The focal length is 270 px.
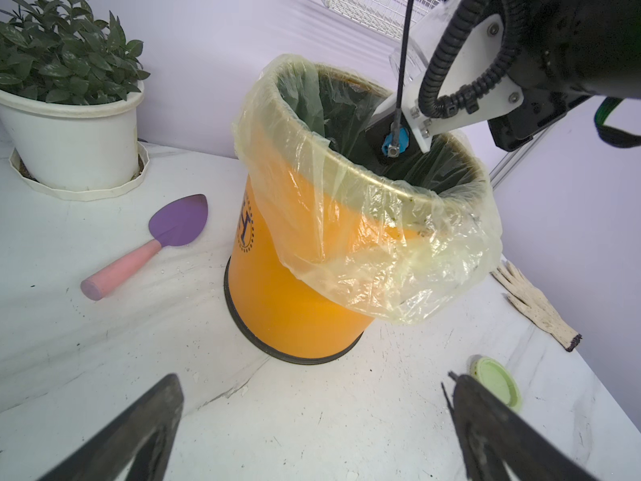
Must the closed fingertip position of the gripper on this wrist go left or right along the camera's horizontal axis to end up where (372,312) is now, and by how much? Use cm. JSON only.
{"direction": "right", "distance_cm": 3.8}

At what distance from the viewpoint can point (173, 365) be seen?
0.995 feet

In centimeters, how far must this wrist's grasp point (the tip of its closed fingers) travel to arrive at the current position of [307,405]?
26.7

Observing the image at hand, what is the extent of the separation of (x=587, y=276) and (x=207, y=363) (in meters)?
0.800

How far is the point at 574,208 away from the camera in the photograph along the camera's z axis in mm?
644

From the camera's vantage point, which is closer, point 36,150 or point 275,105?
point 275,105

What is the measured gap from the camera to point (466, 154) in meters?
0.277

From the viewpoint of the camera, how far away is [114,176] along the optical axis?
1.296ft

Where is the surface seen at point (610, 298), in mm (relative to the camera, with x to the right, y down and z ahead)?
(624, 115, 576)

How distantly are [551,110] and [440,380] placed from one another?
1.207 feet

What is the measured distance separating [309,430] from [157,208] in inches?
14.52

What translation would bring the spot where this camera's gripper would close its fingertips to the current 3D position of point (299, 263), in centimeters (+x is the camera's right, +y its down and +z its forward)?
(-1.7, -3.3, 11.1)

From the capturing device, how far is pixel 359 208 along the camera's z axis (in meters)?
0.176

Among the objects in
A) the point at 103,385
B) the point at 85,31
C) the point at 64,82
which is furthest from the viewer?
the point at 85,31

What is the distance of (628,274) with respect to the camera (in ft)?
1.820

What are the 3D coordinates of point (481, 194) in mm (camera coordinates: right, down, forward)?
(131, -35, 219)

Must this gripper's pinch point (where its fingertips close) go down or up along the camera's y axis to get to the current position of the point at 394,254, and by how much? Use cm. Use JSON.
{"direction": "up", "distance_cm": 4.0}

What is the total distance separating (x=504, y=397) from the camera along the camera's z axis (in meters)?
0.429

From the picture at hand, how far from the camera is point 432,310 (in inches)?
8.20

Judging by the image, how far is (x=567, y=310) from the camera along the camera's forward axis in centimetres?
63.9

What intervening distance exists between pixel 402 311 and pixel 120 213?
41.4 cm

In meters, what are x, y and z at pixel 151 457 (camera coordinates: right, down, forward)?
(-0.049, 0.059, 0.080)

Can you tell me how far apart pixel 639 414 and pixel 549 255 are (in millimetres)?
323

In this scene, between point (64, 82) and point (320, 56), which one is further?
point (320, 56)

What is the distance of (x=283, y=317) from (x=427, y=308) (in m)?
0.154

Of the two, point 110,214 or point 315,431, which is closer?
point 315,431

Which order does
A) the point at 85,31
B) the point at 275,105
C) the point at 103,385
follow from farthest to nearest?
the point at 85,31
the point at 103,385
the point at 275,105
